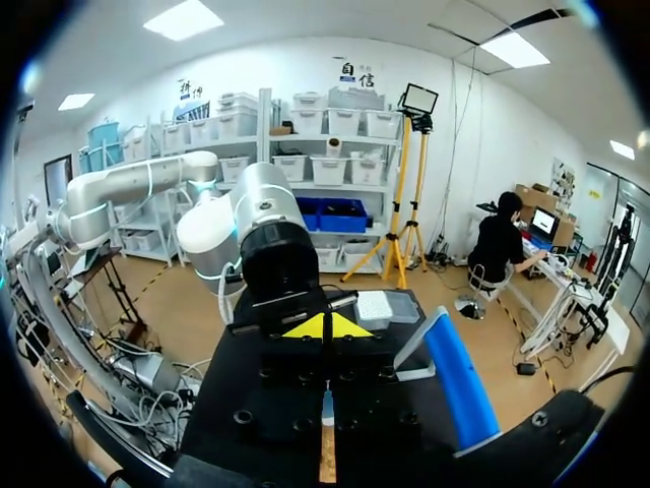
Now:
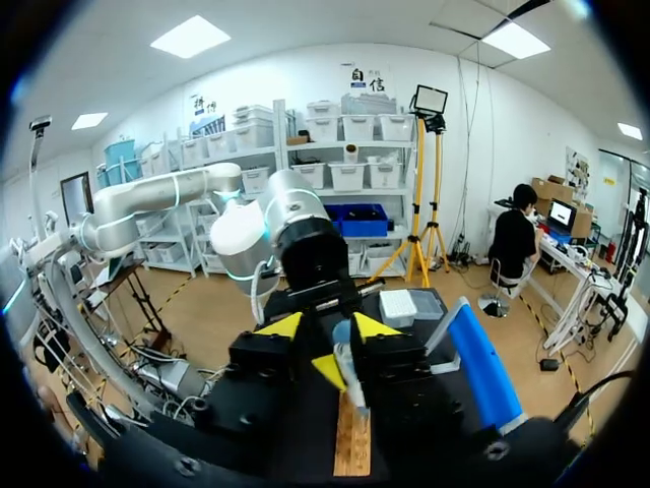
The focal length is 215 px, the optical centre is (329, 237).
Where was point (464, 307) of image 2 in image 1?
[443, 317]
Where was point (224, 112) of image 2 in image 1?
[210, 98]
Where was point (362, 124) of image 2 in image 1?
[347, 118]
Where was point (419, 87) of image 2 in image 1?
[410, 86]
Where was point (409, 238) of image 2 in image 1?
[388, 236]
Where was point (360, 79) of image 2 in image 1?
[349, 74]
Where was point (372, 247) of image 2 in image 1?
[349, 243]
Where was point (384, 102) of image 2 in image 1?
[372, 98]
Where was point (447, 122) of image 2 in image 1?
[434, 123]
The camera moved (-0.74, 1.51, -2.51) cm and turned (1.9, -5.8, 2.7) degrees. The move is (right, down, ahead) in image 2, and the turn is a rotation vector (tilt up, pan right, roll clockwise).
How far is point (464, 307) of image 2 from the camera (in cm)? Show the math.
Same point in image 1: (443, 317)
Lens distortion: too large to triangulate
Depth ≈ 33.9 cm
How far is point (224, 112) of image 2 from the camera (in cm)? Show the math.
Same point in image 1: (210, 98)
Lens distortion: too large to triangulate
Depth ≈ 205.3 cm
